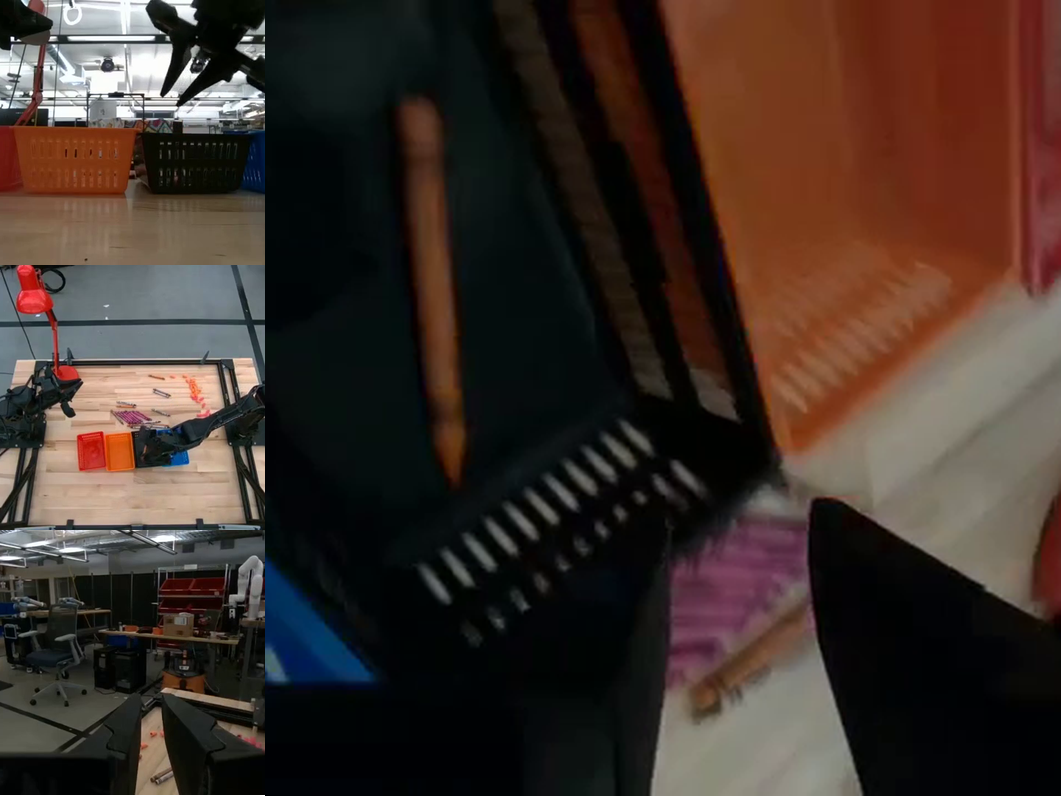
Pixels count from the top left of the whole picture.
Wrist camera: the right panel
Depth aside, aligning with the orange-brown crayon located at (429, 288) needs a move of 6.8 cm to the left and 2.1 cm up.
The fingertips would come level with the orange-brown crayon located at (429, 288) after a forward move of 7.3 cm.
